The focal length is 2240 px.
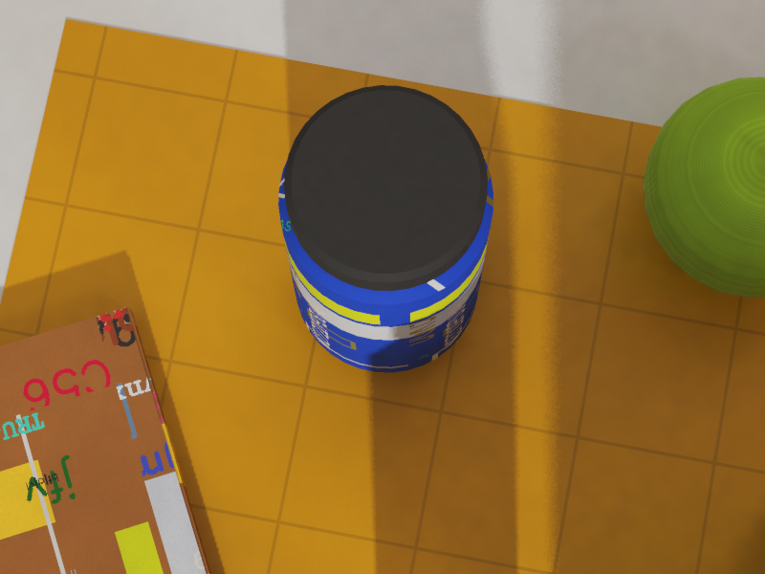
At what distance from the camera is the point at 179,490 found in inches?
27.98

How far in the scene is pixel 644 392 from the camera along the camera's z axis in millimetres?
729

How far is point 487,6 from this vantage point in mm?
757

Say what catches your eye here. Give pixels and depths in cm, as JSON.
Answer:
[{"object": "jar", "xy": [385, 226], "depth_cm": 60.1}]

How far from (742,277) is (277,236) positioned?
0.507 ft

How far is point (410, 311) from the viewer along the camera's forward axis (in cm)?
63.0

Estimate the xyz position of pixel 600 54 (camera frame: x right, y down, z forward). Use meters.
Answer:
(0.073, -0.078, 0.753)

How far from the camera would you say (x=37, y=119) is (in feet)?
2.458

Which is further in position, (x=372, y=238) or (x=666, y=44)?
(x=666, y=44)

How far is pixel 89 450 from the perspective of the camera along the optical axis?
0.713m

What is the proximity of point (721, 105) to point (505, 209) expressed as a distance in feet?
0.288

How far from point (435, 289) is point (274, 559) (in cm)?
14.2

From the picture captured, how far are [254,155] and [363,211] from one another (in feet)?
0.493

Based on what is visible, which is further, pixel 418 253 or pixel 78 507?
pixel 78 507

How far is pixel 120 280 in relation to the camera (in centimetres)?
73.7

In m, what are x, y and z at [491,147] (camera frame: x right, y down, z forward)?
(0.036, -0.046, 0.746)

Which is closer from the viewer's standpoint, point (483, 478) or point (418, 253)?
point (418, 253)

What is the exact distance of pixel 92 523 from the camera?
709mm
